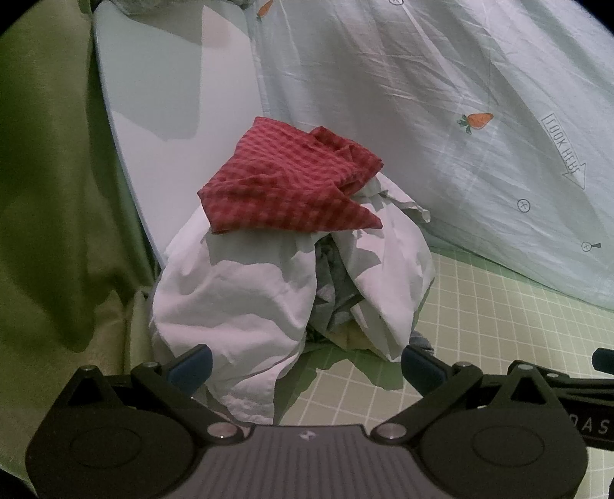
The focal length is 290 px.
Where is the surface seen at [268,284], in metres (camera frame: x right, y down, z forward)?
(-0.044, 0.021, 0.332)

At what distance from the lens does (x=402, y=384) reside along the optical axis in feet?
1.180

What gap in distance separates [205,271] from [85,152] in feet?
0.961

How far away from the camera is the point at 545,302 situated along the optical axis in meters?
0.453

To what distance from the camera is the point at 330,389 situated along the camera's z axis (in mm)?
361

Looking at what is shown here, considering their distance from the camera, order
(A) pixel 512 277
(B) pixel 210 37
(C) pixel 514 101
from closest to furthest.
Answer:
1. (C) pixel 514 101
2. (B) pixel 210 37
3. (A) pixel 512 277

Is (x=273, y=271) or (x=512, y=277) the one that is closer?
(x=273, y=271)

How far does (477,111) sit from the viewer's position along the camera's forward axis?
378 millimetres

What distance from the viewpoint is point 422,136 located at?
467 millimetres

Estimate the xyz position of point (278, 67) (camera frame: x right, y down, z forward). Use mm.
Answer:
(-63, -458, 537)

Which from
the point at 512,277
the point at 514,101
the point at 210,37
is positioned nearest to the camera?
the point at 514,101

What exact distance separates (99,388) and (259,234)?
0.300 m

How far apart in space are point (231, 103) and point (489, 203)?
1.904 ft

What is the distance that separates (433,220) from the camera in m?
0.575

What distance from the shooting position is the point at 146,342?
0.374 m

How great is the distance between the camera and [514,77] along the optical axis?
0.979 feet

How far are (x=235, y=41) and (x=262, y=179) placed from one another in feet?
1.465

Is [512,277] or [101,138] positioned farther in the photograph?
[512,277]

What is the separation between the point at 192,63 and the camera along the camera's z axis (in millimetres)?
418

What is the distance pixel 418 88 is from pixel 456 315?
1.373 ft

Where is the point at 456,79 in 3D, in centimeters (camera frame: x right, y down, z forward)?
(26.3, -32.6, 36.4)

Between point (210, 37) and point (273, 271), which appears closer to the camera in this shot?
point (273, 271)

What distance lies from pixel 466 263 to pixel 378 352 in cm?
33.8
